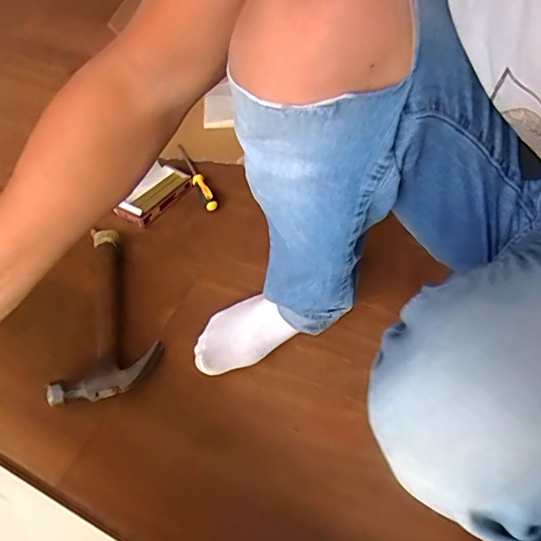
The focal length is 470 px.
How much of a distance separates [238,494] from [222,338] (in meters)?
0.19

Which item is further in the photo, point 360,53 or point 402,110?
point 402,110

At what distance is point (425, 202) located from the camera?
0.42m

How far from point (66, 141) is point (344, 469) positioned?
18.36 inches

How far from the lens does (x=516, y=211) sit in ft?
1.42

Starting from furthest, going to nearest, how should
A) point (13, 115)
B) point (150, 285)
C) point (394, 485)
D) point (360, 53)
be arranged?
point (13, 115) → point (150, 285) → point (394, 485) → point (360, 53)

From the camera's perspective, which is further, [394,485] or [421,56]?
[394,485]

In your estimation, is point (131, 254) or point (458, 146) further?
point (131, 254)

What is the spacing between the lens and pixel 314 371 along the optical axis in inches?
25.41

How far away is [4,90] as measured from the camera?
39.31 inches

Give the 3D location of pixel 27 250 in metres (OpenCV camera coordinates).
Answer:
(-0.205, -0.017, 0.400)

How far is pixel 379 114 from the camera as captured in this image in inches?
12.20

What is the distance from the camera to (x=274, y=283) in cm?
59.5

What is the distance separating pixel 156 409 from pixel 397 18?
52.5cm

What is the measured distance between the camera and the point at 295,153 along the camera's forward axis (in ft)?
1.15

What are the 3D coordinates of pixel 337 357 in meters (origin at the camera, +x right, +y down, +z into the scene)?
(0.093, 0.121, 0.658)

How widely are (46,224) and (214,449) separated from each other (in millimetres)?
343

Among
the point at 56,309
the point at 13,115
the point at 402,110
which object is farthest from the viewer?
the point at 13,115

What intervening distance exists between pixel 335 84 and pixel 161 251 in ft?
1.82

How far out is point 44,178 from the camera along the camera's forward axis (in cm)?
38.2

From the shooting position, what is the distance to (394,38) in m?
0.27

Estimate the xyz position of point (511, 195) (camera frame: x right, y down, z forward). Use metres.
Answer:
(0.216, -0.068, 0.425)
